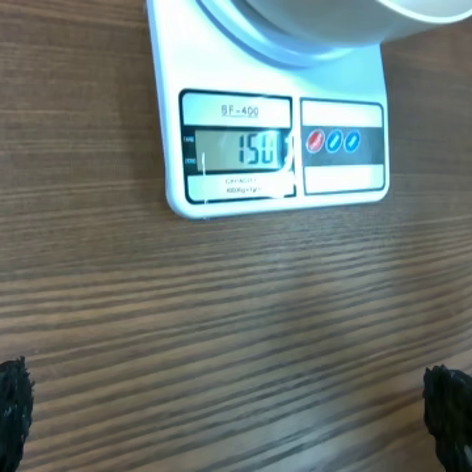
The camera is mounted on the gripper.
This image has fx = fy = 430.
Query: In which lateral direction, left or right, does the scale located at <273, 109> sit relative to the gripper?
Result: Right.
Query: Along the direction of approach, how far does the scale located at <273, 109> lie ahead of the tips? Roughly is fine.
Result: 17 centimetres.
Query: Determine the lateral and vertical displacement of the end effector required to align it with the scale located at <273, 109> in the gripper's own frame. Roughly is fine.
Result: 2 centimetres to the right and 3 centimetres up.
